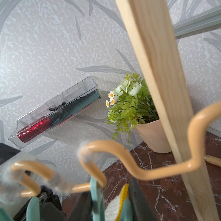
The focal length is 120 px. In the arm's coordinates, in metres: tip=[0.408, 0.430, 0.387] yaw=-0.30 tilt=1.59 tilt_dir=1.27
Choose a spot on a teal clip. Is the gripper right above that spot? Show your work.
Teal clip: pixel (97, 199)
Spot straight below the gripper: (111, 182)
Offset right in the image ≈ -0.003 m
Offset up in the image ≈ -0.019 m
Image right, in the arm's axes = (cos(yaw), sin(yaw)) = (cos(-0.30), sin(-0.30)) = (0.955, -0.296)
Image up, in the arm's axes = (-sin(yaw), cos(yaw)) = (0.296, 0.955)
Move = offset right × image right + offset up × image up = -0.003 × (0.955, -0.296) + (-0.019) × (0.296, 0.955) = (-0.008, -0.017) m
Goal = tip + move = (0.408, 0.430) + (-0.008, -0.017) = (0.400, 0.413) m
Distance to move = √((-0.008)² + (-0.017)²) = 0.019 m
Lined up (within 0.02 m)? 0.019 < 0.02, so yes
